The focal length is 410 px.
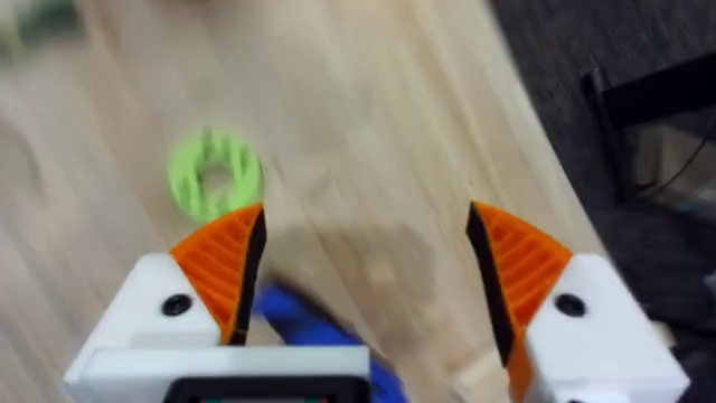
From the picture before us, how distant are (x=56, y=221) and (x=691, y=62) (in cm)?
152.1

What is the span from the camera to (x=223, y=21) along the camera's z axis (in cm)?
43.7

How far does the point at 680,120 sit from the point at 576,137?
39.5 cm

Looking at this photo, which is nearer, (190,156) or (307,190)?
(190,156)

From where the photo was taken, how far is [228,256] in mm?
147

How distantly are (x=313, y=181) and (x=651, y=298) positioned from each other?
66.68 inches

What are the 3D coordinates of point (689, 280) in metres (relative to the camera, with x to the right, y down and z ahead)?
(1.312, 0.343, 1.642)

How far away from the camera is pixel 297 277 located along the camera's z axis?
0.446 metres

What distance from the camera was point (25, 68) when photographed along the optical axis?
15.50 inches

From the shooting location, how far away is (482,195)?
500 millimetres

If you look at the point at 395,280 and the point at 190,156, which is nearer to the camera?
the point at 190,156

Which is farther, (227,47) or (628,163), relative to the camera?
(628,163)

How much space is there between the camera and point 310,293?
44.8 cm

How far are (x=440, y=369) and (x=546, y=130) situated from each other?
1338 mm

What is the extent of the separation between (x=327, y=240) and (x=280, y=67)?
197mm

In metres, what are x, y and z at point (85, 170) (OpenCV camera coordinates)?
(-0.274, -0.024, 0.404)

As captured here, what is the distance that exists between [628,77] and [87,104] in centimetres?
189.5

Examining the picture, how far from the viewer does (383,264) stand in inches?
18.39

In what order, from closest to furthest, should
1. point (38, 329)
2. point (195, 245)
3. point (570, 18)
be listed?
point (195, 245) < point (38, 329) < point (570, 18)

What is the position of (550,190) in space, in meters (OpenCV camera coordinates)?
(0.240, -0.005, 0.522)

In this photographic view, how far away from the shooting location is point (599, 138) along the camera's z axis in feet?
5.304

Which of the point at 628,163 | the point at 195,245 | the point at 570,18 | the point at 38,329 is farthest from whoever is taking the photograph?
the point at 570,18

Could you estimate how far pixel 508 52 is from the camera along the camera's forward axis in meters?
1.558
